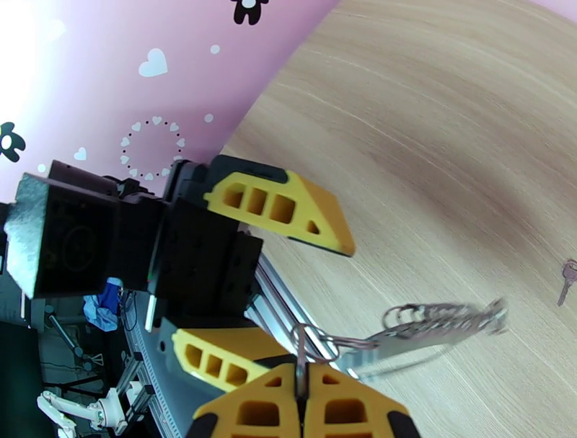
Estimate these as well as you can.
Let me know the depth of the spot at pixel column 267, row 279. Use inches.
Approximately 19.7 inches.
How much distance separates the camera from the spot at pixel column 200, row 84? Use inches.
Approximately 24.6 inches.
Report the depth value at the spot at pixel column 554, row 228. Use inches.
Approximately 9.9 inches.
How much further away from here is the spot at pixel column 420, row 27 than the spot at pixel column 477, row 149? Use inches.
Approximately 3.5 inches.
